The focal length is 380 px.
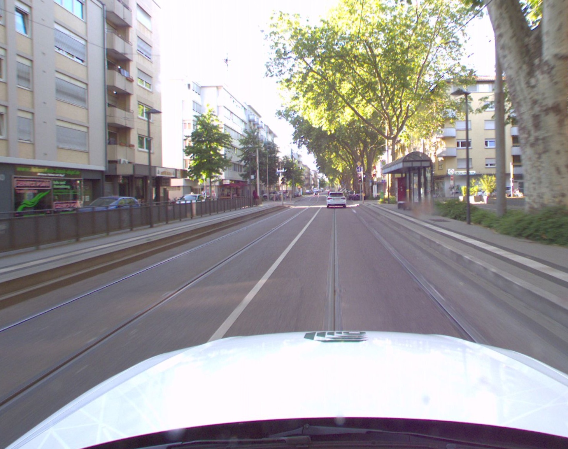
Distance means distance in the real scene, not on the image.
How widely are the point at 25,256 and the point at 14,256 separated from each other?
386 millimetres

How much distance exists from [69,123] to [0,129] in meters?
4.86

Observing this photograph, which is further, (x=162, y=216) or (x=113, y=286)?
(x=162, y=216)

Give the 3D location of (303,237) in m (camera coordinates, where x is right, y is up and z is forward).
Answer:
(0.73, -0.39, 12.32)

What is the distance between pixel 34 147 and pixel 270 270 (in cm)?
2017

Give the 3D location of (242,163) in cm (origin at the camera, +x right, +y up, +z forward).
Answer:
(-680, 1086, 6791)

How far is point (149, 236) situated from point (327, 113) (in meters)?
25.6

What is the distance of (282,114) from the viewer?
190ft

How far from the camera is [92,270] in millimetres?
7810

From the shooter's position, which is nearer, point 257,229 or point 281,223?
point 257,229

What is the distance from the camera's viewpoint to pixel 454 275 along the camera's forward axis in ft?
20.5

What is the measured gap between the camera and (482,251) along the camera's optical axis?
258 inches

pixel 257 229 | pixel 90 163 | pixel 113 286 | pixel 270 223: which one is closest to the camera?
pixel 113 286

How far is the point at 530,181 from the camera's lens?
27.2ft

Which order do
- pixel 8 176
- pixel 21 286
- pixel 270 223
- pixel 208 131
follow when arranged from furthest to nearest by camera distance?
pixel 208 131
pixel 8 176
pixel 270 223
pixel 21 286

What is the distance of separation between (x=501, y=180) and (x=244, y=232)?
921cm

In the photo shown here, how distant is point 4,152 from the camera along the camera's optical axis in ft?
66.6

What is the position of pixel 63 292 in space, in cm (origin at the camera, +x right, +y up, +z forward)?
(-345, -102, 666)

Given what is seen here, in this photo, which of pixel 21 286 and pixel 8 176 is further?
pixel 8 176

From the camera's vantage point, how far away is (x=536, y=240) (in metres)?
7.59

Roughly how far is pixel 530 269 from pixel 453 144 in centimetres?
5141

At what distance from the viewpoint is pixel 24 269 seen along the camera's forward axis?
6.99 m

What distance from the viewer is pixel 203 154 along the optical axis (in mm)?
36706
